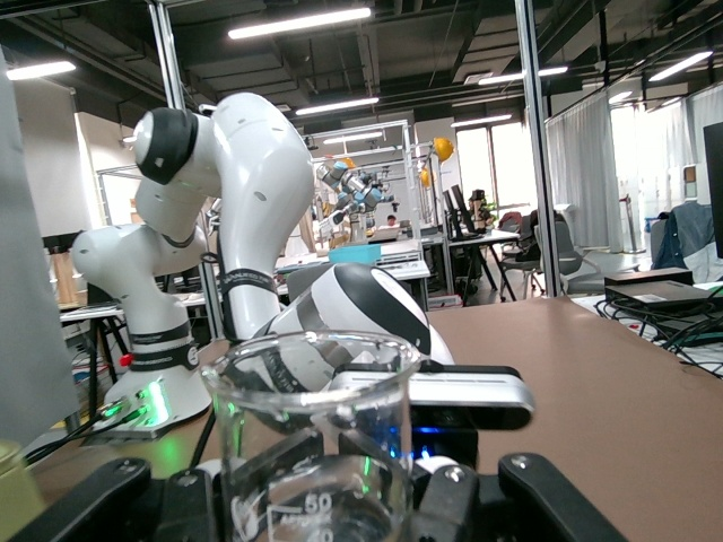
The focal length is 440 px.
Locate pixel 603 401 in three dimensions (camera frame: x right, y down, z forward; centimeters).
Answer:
(39.2, 21.0, 70.8)

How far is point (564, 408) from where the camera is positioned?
70.6 centimetres

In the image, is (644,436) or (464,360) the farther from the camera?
(464,360)

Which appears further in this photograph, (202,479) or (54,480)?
(54,480)

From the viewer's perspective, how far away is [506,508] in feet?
0.320

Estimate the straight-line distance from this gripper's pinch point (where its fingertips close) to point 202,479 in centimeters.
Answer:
6.2

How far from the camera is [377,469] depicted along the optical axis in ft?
0.310

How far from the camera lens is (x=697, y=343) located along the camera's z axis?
35.05 inches

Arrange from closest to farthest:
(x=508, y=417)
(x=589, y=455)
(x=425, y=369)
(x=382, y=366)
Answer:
(x=382, y=366) → (x=508, y=417) → (x=425, y=369) → (x=589, y=455)

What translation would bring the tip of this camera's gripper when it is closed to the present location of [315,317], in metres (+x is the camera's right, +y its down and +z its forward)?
(-0.027, -0.025, 0.176)

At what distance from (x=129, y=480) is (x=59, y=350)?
1.919m

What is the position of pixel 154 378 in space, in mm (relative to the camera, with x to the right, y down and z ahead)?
(-401, 203, 831)

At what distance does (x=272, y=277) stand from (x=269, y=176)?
0.363 ft

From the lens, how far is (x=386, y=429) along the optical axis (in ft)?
0.313

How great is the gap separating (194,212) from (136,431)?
1.401 feet

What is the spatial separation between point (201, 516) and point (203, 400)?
87.6 cm

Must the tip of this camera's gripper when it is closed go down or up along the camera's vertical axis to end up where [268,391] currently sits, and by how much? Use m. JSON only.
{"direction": "up", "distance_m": 0.026}

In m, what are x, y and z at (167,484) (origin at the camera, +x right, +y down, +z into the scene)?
(-0.049, 0.053, 0.108)

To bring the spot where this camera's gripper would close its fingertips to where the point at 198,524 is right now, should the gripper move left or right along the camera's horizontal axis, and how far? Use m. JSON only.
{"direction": "left", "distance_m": 0.028}

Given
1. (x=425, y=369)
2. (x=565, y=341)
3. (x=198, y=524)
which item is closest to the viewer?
(x=198, y=524)

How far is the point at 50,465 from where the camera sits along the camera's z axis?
76.1cm

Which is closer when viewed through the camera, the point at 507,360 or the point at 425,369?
the point at 425,369

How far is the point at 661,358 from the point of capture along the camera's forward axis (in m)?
0.840

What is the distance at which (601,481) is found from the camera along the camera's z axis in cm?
52.0

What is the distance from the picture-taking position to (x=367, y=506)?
0.091 m

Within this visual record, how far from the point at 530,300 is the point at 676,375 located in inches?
26.81

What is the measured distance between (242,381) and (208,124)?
1.810 feet
